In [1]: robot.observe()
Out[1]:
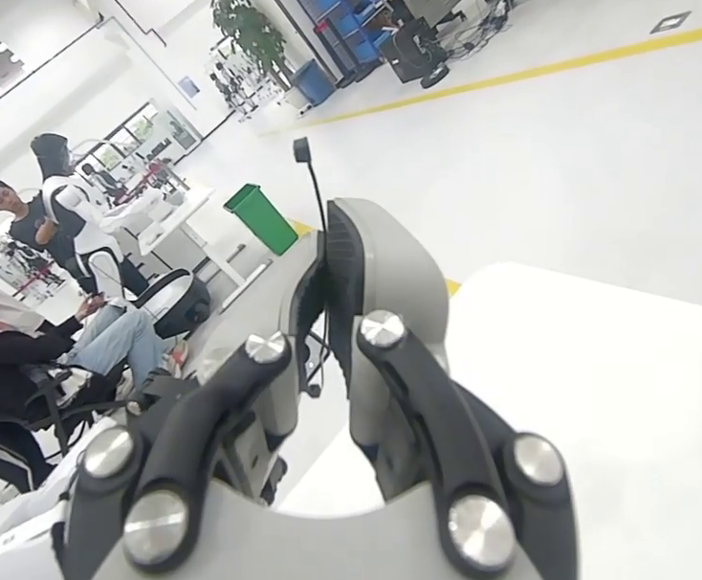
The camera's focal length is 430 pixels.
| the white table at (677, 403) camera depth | 0.35 m |
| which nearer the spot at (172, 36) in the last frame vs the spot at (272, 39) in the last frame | The spot at (272, 39) in the last frame |
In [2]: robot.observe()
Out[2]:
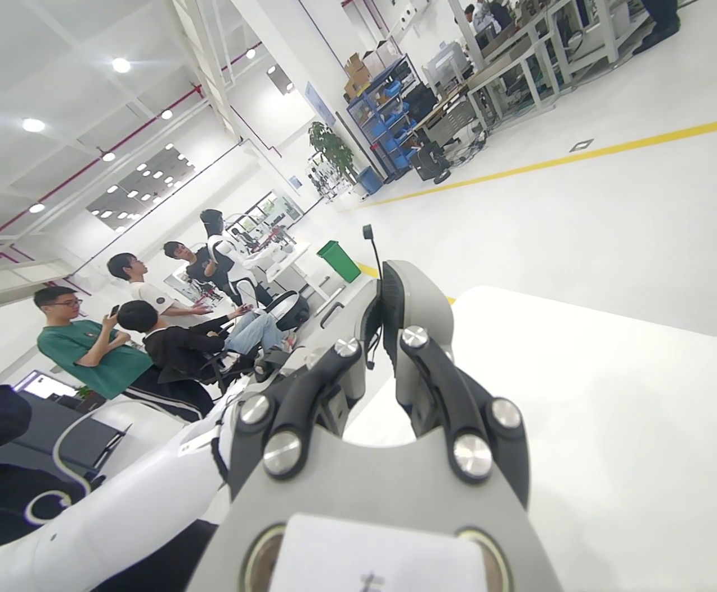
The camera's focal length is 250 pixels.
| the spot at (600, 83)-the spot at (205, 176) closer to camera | The spot at (600, 83) |
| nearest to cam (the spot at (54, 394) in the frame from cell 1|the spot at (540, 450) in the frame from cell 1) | The spot at (540, 450) in the frame from cell 1 |
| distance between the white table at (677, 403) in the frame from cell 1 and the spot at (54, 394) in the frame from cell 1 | 2.39 m |
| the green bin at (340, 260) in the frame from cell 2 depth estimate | 2.73 m |
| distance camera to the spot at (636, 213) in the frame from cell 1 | 1.36 m |
